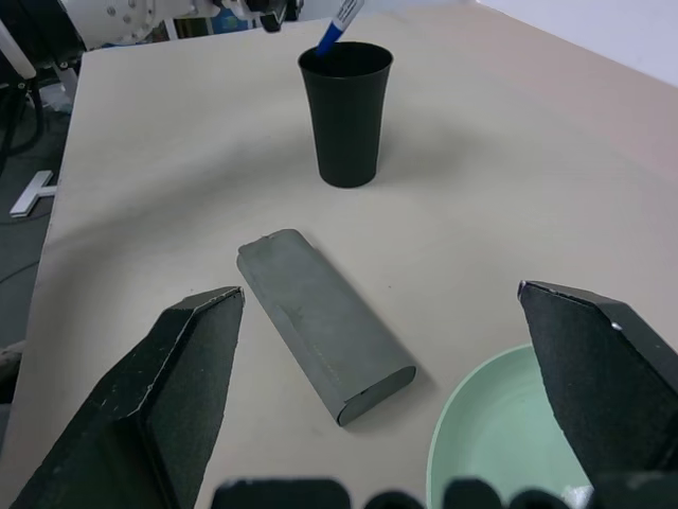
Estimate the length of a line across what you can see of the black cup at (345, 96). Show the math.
True span ≈ 12.8 cm
Edges: (345, 42), (345, 187)
Span in pixels = 187 − 42 = 145 px
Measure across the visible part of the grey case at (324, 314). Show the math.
True span ≈ 5.7 cm
Edges: (284, 341), (356, 294)
Span in pixels = √((356 − 284)² + (341 − 294)²) = 86 px
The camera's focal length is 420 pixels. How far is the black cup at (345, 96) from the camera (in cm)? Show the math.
Distance = focal length × true span / span in pixels = 420 × 12.8 / 145 = 37.1 cm
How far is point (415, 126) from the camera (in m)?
0.470
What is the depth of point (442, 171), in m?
0.410
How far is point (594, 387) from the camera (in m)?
0.075
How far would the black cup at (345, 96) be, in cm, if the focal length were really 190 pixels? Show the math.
Distance = focal length × true span / span in pixels = 190 × 12.8 / 145 = 16.8 cm
